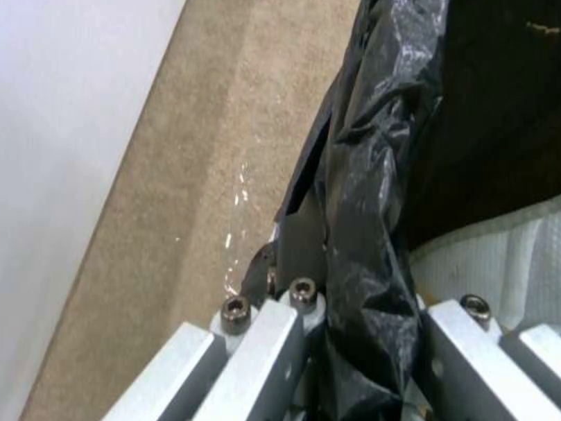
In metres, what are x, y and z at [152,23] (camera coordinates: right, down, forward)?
(-0.218, -0.241, 0.597)

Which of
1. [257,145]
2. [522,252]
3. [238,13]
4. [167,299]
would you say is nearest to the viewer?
[522,252]

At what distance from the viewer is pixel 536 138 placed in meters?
0.18

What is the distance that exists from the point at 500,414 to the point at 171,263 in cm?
50.3

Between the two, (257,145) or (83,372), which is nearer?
(83,372)

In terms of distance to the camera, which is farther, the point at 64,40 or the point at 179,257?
the point at 179,257

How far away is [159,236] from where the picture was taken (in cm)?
53.6

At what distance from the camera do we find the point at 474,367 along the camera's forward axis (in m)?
0.07

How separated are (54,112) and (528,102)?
0.46 meters

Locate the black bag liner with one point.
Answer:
(369, 238)

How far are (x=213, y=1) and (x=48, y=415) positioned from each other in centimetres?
62.5

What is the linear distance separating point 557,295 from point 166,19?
0.66 metres

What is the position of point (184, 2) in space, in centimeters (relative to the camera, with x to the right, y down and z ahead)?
(-20.1, -33.0, 73.0)

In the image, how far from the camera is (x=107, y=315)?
48.8 centimetres

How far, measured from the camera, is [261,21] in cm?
72.9

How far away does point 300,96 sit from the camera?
26.43 inches

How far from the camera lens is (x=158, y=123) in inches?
24.17

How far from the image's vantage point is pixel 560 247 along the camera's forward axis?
0.675ft
